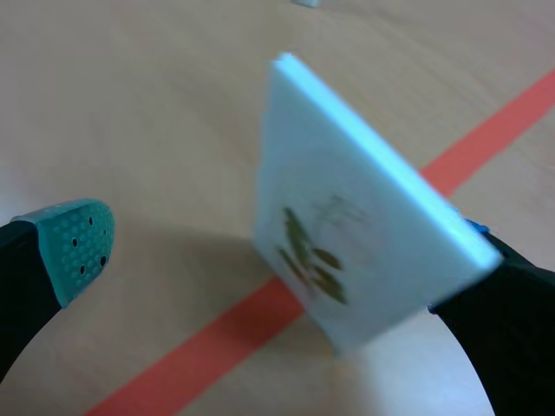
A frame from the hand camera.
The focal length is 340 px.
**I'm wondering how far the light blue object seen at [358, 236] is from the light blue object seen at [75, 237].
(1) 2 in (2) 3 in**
2

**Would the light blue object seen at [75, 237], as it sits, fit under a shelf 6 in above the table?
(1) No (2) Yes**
2

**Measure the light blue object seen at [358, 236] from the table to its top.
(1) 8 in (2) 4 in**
2

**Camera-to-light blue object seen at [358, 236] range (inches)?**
3 in

